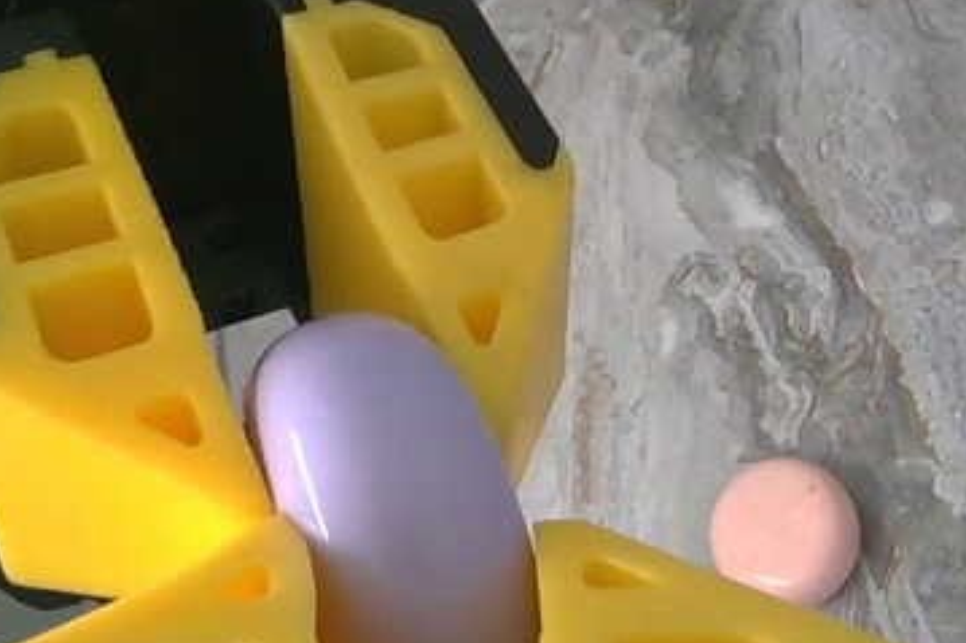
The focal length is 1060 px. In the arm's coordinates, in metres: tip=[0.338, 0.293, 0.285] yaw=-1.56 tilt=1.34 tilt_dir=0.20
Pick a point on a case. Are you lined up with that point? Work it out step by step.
Case: at (375, 477)
Where the gripper would land if lowered vertically: (430, 578)
Error right in the image ≈ 0.006 m (measured in the arm's xy plane; from this camera angle, the point appears left of the landing spot)
Error up in the image ≈ 0.001 m
Image right, in the arm's axes = (cos(yaw), sin(yaw)) = (cos(-1.56), sin(-1.56)) = (0.011, -1.000)
Image up, in the arm's axes = (-sin(yaw), cos(yaw)) = (1.000, 0.011)
Move = error right · image right + error up · image up = 0.006 · (0.011, -1.000) + 0.001 · (1.000, 0.011) = (0.001, -0.006) m
Target = tip + move = (0.338, 0.293) + (0.001, -0.006) = (0.339, 0.287) m
Length of the move = √(0.001² + (-0.006)²) = 0.006 m
Lined up (within 0.02 m)? 0.006 < 0.02, so yes
